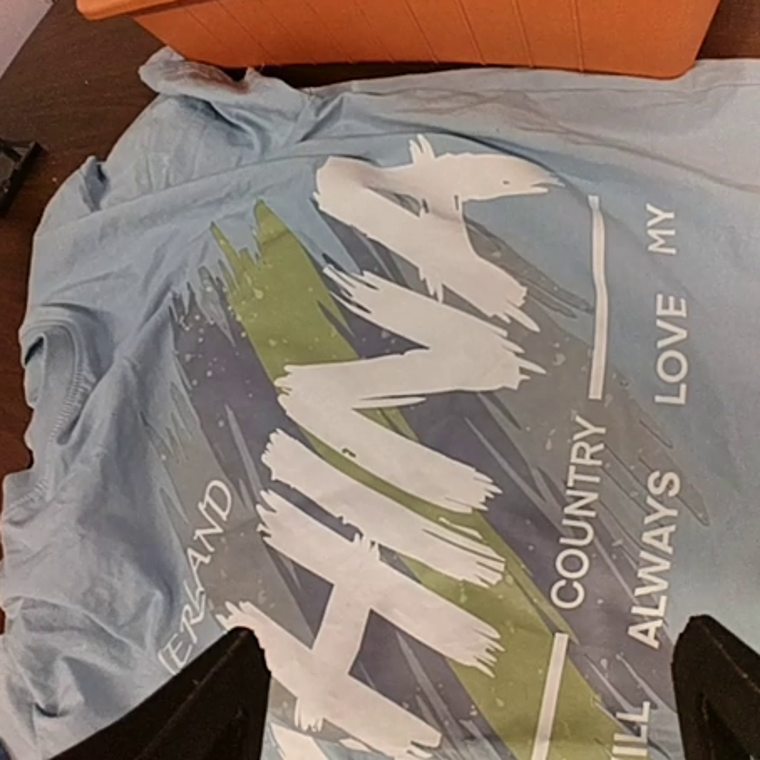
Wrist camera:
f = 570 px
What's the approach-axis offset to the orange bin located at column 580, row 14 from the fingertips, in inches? It's 7.5 inches.
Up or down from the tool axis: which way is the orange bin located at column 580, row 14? Shift up.
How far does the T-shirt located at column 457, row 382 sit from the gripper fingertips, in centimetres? That's about 14.4 centimetres.
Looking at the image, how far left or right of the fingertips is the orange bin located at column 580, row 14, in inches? Close to 1.9 inches to the right.
